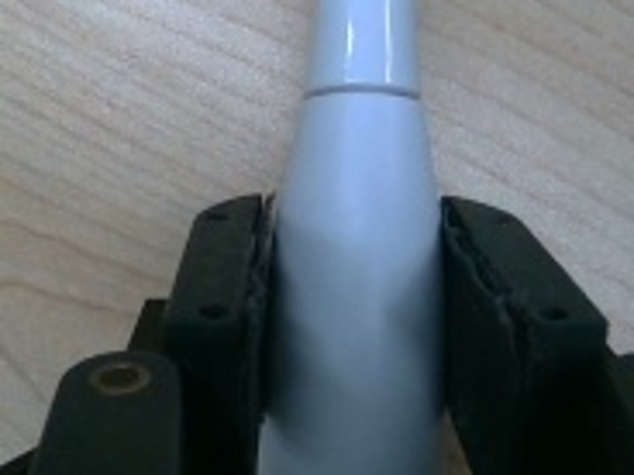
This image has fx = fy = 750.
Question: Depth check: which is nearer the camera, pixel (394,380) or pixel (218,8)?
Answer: pixel (394,380)

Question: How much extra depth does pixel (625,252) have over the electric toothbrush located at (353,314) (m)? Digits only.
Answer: 0.030

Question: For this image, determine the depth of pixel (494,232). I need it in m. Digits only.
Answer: 0.084

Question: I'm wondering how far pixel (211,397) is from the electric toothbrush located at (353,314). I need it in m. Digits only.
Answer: 0.019

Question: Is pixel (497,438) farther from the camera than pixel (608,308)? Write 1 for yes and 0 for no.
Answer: 0

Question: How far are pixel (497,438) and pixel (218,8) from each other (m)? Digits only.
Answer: 0.074

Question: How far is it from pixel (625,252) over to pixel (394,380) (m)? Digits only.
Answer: 0.050

